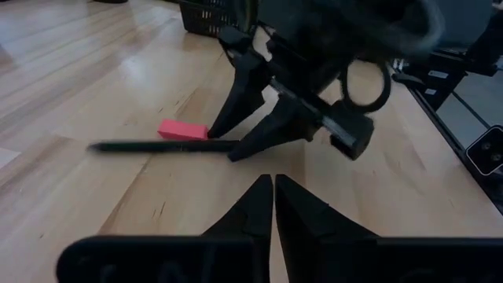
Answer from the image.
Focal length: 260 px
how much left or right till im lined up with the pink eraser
left: 8.6 cm
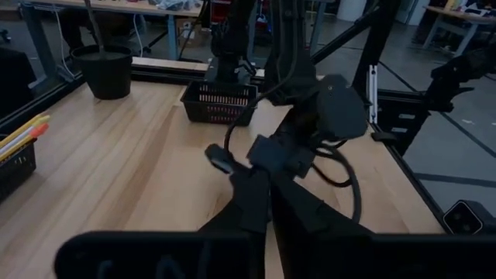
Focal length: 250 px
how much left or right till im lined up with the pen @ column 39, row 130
left: 31.5 cm
